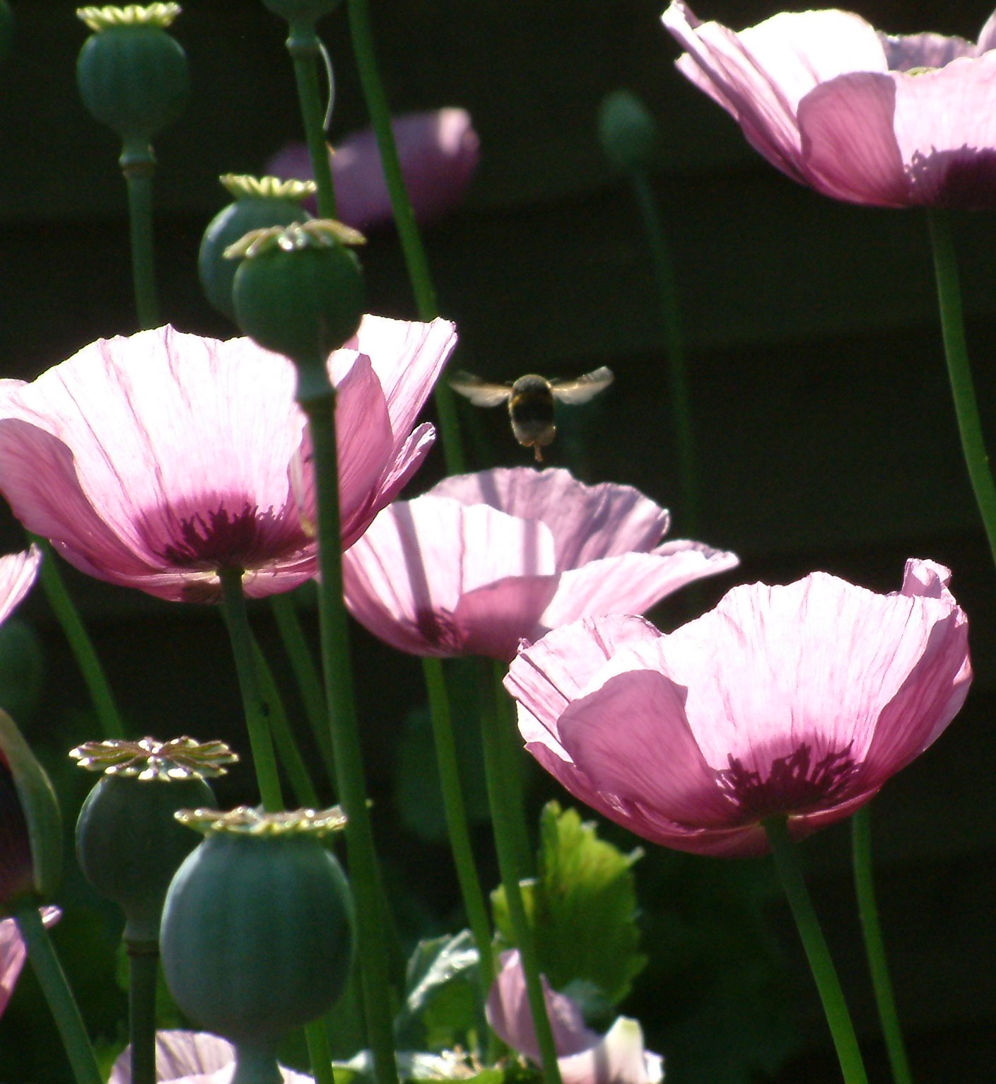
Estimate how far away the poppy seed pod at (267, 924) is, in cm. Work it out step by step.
Edges: (243, 806), (243, 1040)
True span ≈ 4.2 cm
Span in pixels = 1040 − 806 = 234 px
Focal length ≈ 8220 px
Distance from the camera = focal length × true span ÷ span in pixels = 8220 × 4.2 ÷ 234 = 147.5 cm
